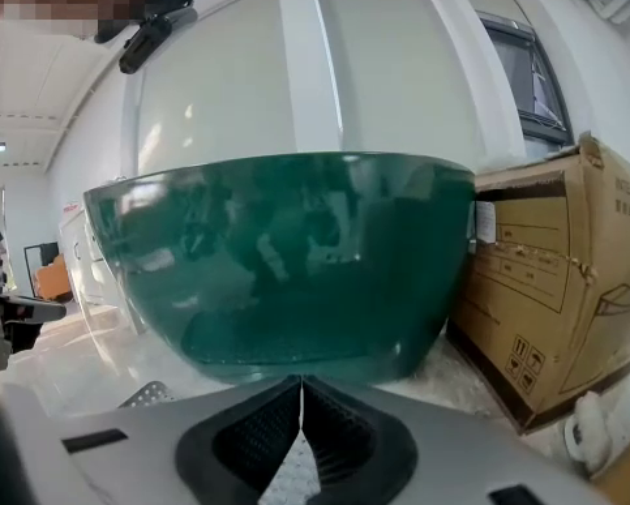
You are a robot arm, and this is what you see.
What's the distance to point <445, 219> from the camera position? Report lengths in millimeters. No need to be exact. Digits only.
330
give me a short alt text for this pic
a wide-angle gripper view of a shiny dark green bowl on a pale surface, with a cardboard box beside it.
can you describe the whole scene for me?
a glossy green bowl-shaped container fills the middle of the view, with black gripper fingertips in front of it. a worn cardboard box with printed symbols stands on the right, and pale panels and white walls are behind. part of a room with white furniture and something orange shows on the left.
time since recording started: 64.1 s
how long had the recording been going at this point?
it had been going for 64.1 s.
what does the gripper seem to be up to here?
it seems to be approaching or working around a big green bowl-shaped container, though the exact task isn't clear.
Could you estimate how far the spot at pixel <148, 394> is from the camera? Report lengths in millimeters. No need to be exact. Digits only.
361
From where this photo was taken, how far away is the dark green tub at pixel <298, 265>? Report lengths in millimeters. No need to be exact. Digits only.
342
